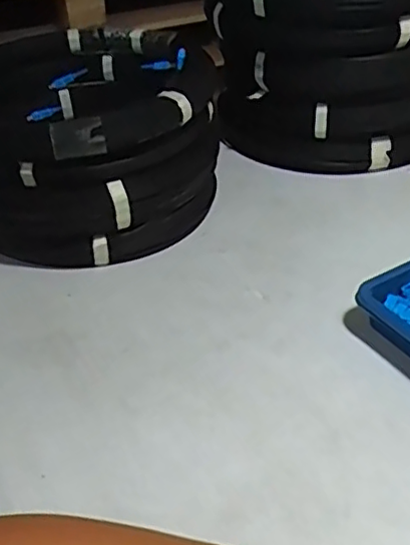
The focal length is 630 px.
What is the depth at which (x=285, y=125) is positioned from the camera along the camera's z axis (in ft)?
2.411

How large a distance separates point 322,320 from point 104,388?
201 millimetres

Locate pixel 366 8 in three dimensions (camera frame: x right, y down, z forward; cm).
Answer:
(16.9, -27.6, 64.0)

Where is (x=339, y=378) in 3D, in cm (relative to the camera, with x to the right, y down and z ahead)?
(10.9, 8.5, 51.0)

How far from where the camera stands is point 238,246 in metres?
0.655

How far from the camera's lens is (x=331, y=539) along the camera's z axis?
1.316 feet

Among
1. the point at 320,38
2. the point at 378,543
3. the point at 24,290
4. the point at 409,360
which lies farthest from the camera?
the point at 320,38

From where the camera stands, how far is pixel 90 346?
0.543 metres

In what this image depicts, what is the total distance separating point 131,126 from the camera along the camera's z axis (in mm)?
551

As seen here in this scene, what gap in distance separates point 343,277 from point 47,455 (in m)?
0.319

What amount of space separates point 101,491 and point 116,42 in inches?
20.91

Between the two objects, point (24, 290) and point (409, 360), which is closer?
point (409, 360)

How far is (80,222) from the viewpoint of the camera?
59.2 cm

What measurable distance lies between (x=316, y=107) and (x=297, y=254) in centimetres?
18.5

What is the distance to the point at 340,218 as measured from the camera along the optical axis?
681 millimetres

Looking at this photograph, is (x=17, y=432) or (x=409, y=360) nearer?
(x=17, y=432)

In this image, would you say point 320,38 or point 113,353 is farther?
point 320,38

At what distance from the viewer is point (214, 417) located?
1.560ft

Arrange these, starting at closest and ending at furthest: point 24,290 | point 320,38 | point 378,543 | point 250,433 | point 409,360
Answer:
point 378,543 < point 250,433 < point 409,360 < point 24,290 < point 320,38

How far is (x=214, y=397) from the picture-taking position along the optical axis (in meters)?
0.490

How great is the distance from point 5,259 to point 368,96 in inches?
17.09

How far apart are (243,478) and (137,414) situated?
0.309 ft

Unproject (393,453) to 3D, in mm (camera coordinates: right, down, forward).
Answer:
(134, 128, 450)
